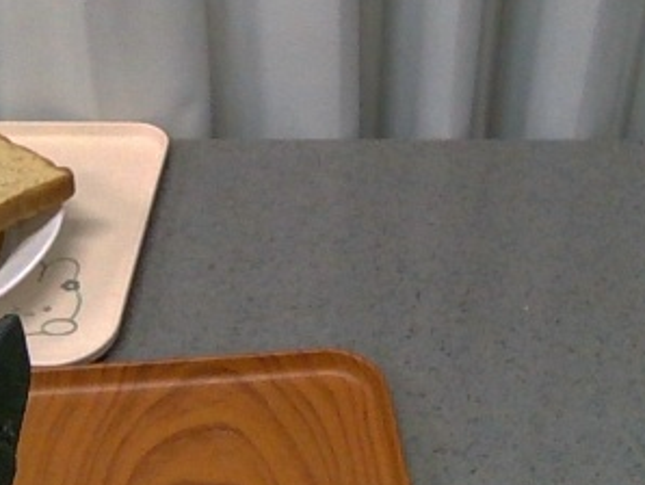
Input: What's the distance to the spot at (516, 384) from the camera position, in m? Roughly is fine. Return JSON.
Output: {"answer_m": 0.48}
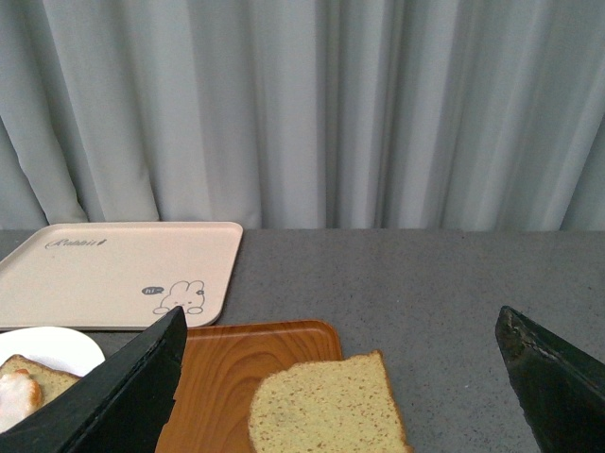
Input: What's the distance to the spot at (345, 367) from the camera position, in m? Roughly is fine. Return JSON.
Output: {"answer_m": 0.39}
